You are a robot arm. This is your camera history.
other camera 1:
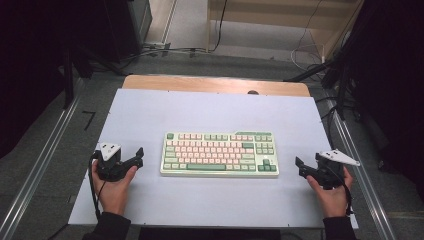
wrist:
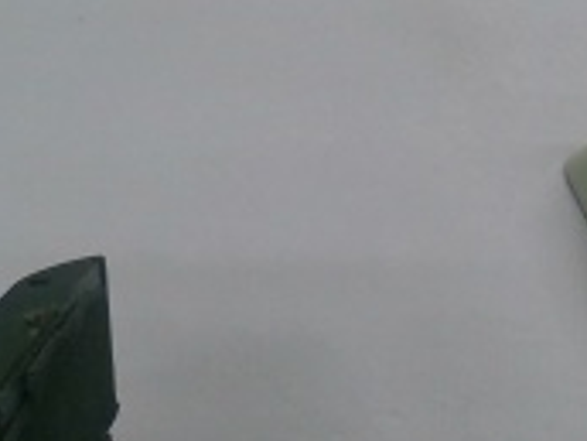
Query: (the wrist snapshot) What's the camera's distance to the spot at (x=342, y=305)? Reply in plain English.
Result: Around 17.5 centimetres.
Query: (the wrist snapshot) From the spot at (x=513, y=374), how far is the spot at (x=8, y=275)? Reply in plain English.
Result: Looks like 11.9 centimetres.
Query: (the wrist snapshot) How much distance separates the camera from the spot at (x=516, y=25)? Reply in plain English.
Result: Its depth is about 26.7 centimetres.
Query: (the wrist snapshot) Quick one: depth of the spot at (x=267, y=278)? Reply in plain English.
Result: Depth: 17.9 centimetres.
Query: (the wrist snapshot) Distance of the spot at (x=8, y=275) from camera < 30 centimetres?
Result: yes
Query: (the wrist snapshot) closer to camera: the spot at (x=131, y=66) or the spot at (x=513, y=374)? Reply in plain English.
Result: The spot at (x=513, y=374) is closer to the camera.
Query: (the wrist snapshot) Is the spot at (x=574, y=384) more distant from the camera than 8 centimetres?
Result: yes
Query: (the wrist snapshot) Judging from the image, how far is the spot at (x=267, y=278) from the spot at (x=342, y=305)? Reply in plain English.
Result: It comes to 1.9 centimetres.
